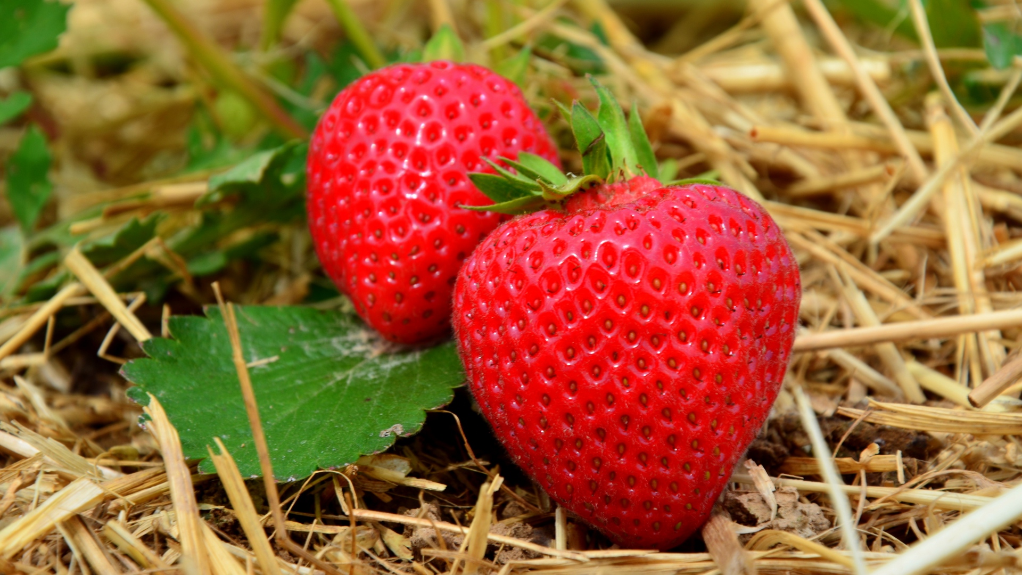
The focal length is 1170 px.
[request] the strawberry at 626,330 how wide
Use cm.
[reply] 3.5 cm.
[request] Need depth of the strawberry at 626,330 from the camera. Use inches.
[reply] 4.7 in.
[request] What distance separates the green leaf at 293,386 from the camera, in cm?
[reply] 14.4 cm.
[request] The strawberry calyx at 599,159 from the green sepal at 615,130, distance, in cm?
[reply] 0.6 cm.
